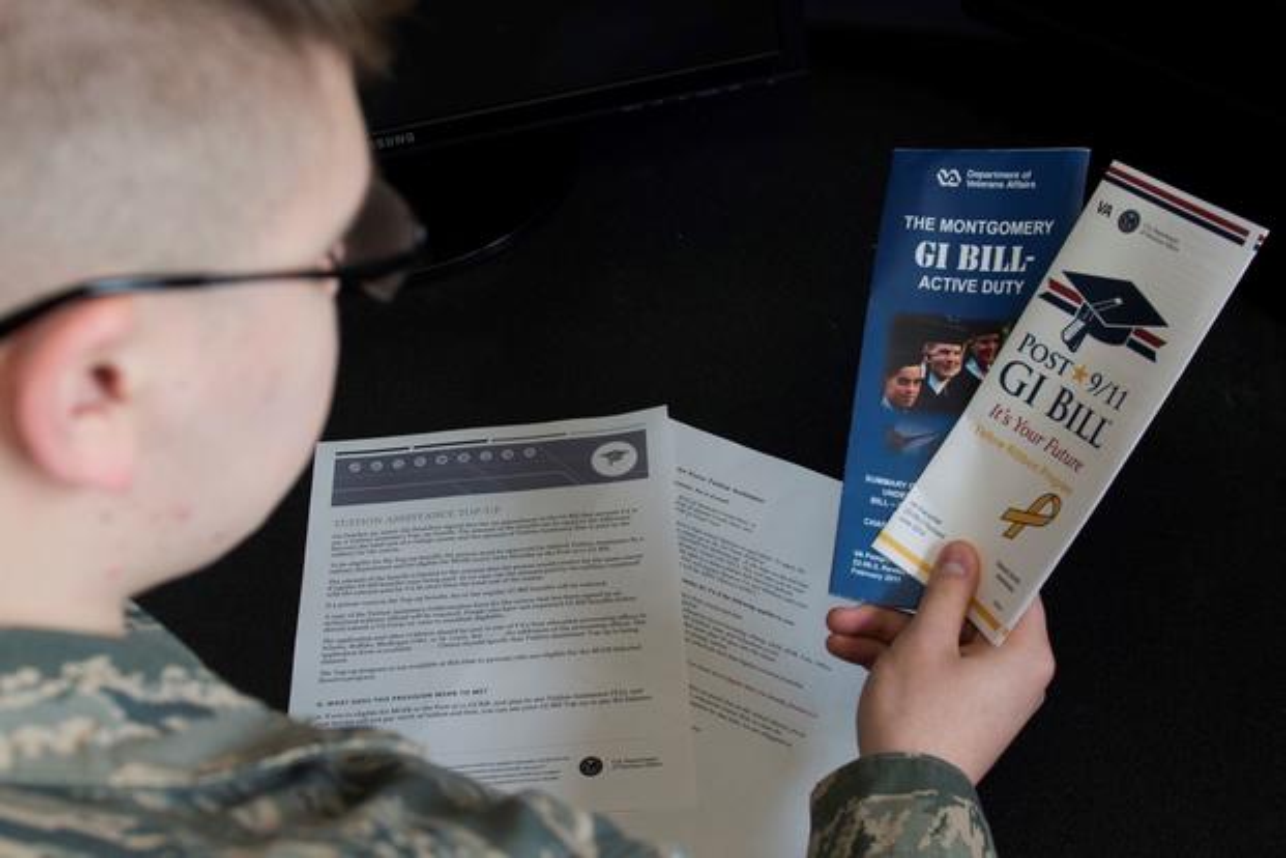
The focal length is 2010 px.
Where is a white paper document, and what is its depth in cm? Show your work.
Location: (506, 604)
Opposite edges: (315, 483), (688, 720)
Apparent size = sqrt((688 - 315)^2 + (720 - 483)^2) = 442 px
True size ≈ 22.6 cm
Distance = focal length * true size / apparent size = 2010 * 22.6 / 442 = 102.8 cm
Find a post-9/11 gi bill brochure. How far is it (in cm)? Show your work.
Location: (1071, 388)
Opposite edges: (922, 579), (1191, 197)
Apparent size = sqrt((1191 - 922)^2 + (579 - 197)^2) = 467 px
True size ≈ 21.8 cm
Distance = focal length * true size / apparent size = 2010 * 21.8 / 467 = 93.8 cm
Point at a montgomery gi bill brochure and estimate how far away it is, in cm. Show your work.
Location: (939, 324)
Opposite edges: (839, 593), (1005, 150)
Apparent size = sqrt((1005 - 839)^2 + (593 - 150)^2) = 473 px
True size ≈ 23.4 cm
Distance = focal length * true size / apparent size = 2010 * 23.4 / 473 = 99.4 cm
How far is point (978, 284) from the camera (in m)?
0.985
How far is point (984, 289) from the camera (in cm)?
98.3
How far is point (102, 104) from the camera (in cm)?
73.5
